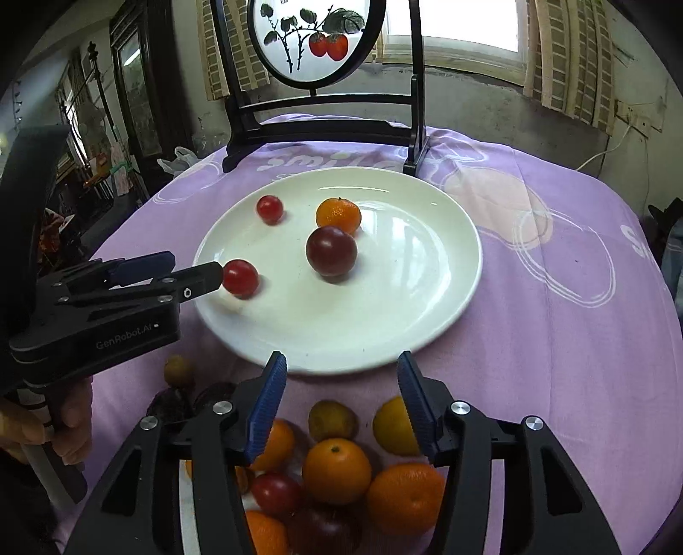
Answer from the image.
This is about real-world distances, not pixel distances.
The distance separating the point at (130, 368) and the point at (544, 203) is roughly 51.3 cm.
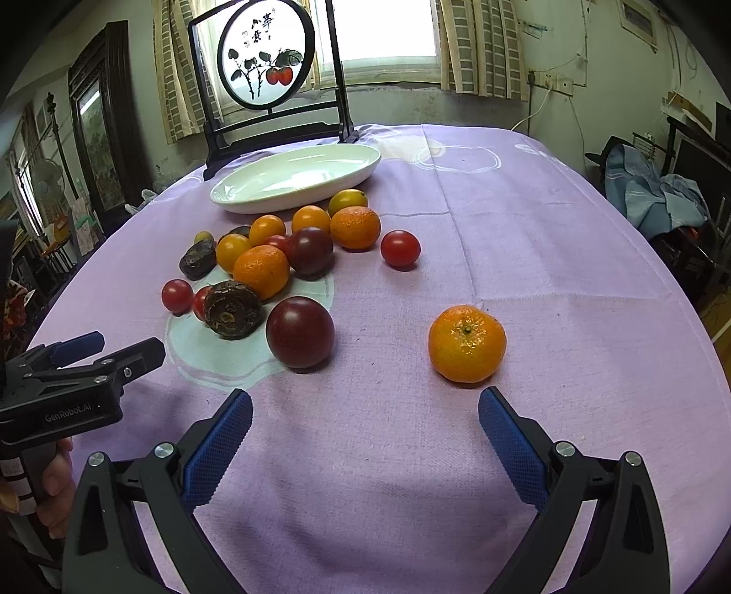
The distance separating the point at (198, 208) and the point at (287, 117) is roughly 93.2 cm.
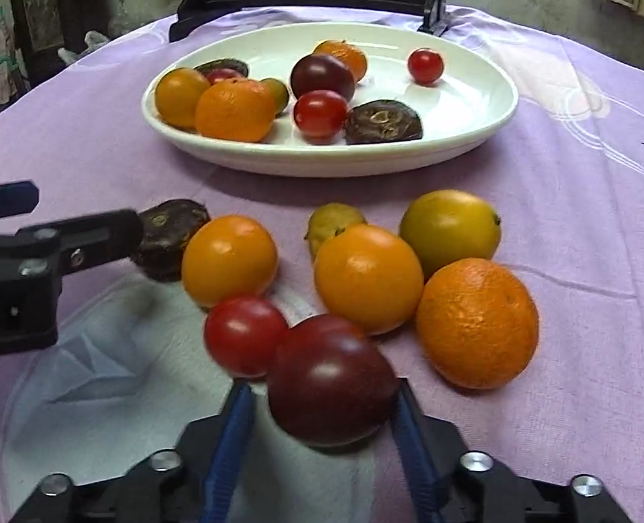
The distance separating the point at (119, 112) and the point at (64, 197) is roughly 11.4 cm.
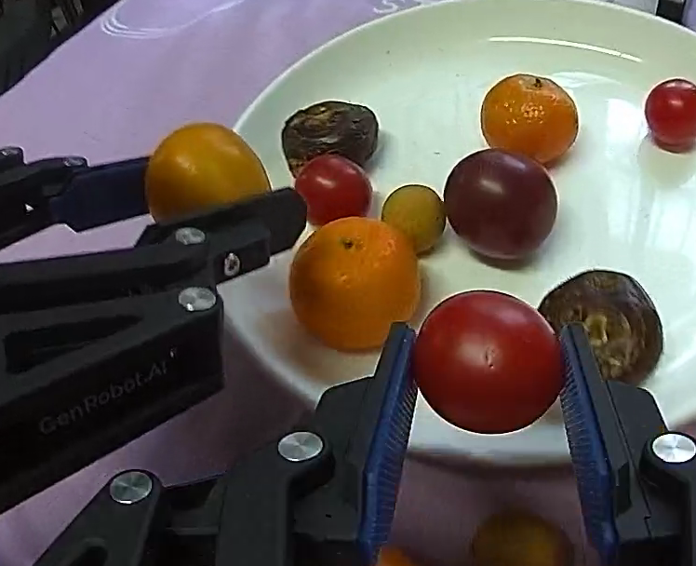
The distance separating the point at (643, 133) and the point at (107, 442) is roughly 24.8 cm.
